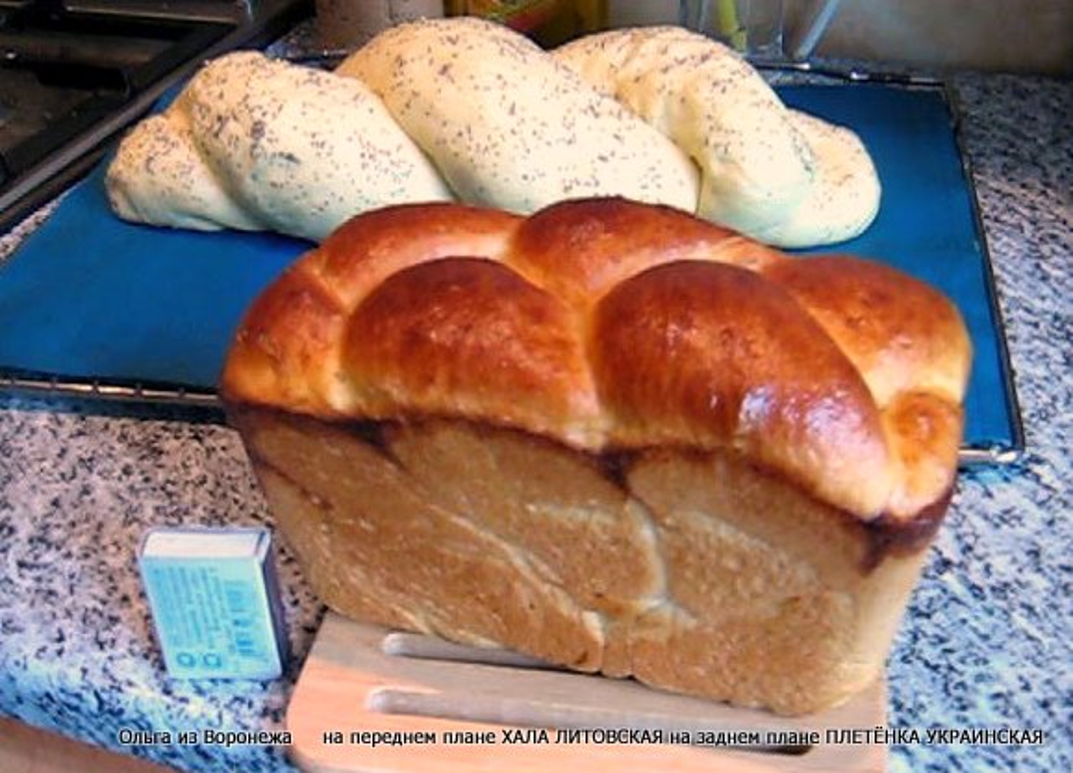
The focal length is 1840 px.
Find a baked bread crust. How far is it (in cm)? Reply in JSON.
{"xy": [606, 443], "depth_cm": 56.2}
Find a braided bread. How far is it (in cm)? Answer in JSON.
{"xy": [495, 134], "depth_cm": 77.7}
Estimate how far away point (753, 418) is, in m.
0.542
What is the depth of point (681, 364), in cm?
55.2
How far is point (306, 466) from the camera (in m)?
0.608
